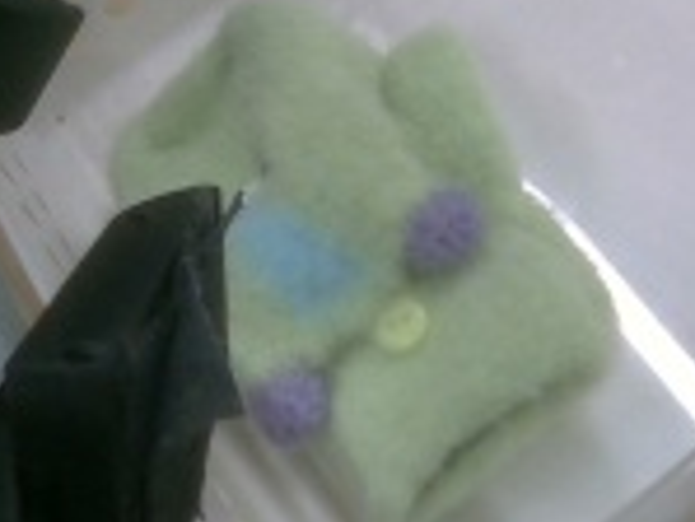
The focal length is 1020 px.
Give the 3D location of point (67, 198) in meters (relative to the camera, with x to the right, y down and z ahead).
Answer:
(-0.075, -0.017, 0.277)

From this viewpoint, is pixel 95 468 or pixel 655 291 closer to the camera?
pixel 95 468

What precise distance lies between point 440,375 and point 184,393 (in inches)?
4.43

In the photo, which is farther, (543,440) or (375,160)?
(543,440)

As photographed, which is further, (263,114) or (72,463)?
(263,114)

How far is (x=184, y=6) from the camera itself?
29.3cm

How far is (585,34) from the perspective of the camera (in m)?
0.261

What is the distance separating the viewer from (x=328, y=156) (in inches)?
7.67

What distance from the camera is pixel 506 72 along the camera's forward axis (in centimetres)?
26.3

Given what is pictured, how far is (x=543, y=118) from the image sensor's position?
0.832 ft

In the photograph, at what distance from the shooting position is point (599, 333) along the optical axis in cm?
18.4

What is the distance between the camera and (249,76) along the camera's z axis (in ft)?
0.686

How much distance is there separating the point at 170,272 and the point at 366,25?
0.686 ft

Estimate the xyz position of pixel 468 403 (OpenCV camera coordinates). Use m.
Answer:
(0.022, 0.026, 0.187)

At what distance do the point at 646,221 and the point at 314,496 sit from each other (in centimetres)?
9.8

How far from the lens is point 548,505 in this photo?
0.212 m

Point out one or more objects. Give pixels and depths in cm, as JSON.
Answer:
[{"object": "green plush", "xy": [380, 263], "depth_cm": 19.6}]

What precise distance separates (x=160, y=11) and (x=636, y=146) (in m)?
0.139
